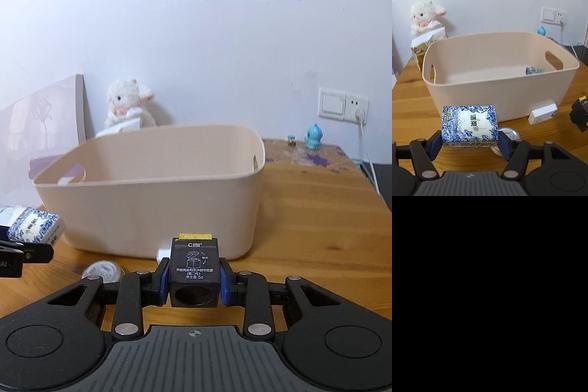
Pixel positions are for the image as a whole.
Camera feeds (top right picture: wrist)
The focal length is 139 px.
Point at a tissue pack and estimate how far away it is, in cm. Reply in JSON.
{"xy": [469, 126], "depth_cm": 14.3}
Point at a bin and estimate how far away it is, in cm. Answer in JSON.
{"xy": [500, 98], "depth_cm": 20.7}
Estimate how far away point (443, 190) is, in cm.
4.9
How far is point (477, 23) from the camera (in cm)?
60.1
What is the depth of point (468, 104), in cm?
21.0
